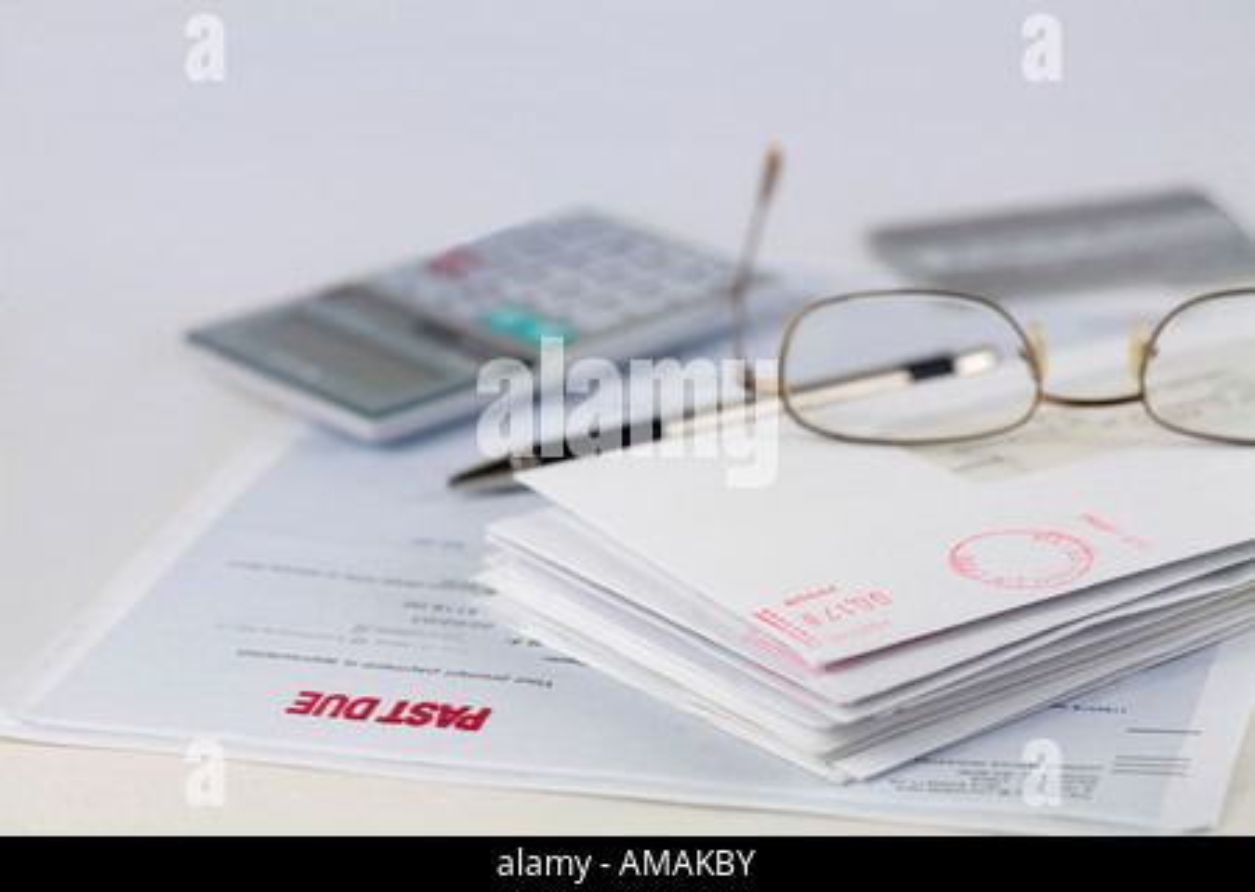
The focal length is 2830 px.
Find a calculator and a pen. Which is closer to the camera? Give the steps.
Calculator: pixel (472, 321), depth ≈ 63.2 cm
Pen: pixel (718, 416), depth ≈ 55.1 cm
Compare the depths: 55.1 < 63.2
Answer: pen
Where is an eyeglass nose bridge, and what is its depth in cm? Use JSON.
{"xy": [1091, 402], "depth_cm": 54.6}
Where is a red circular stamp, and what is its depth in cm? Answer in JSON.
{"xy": [1022, 558], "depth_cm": 48.6}
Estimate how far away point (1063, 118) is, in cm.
79.7
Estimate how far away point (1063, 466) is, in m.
0.525
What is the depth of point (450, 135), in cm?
77.9
